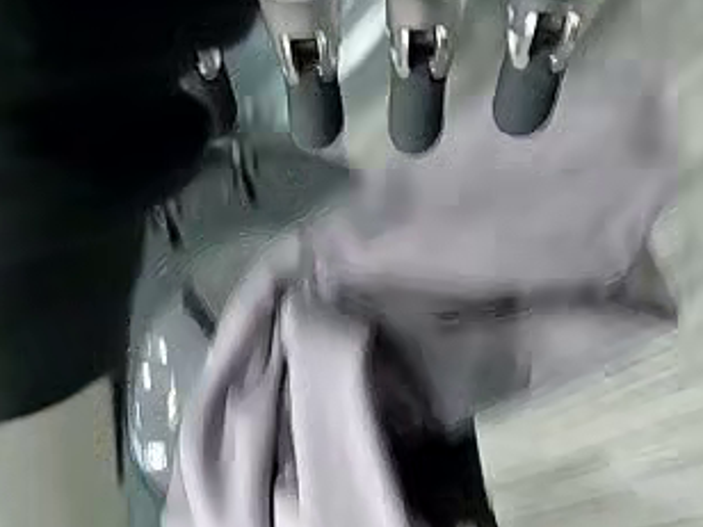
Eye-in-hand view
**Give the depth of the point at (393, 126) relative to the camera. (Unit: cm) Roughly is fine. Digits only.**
19

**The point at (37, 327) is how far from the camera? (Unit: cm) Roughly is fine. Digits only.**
9

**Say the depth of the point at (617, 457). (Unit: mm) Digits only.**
1010

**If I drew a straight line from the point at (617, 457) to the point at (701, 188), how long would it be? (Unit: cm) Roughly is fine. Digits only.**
44

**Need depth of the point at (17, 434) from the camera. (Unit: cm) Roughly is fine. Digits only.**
10

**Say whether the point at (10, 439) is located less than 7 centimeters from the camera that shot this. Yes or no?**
no

